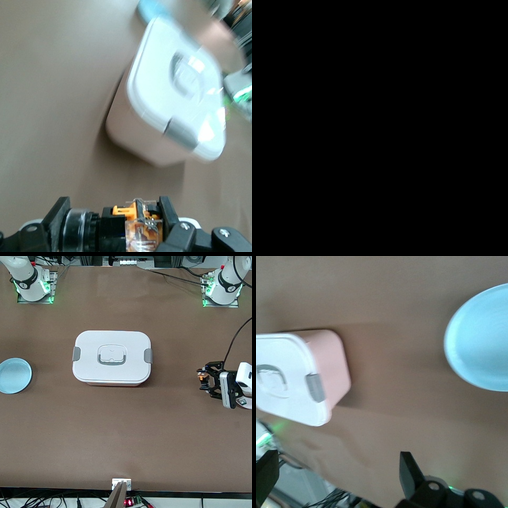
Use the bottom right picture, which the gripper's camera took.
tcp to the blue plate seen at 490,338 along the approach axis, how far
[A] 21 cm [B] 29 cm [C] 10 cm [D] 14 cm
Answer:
A
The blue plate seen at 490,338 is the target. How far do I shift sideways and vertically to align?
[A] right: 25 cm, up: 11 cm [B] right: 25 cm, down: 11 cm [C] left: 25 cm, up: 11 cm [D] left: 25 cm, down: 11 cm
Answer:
A
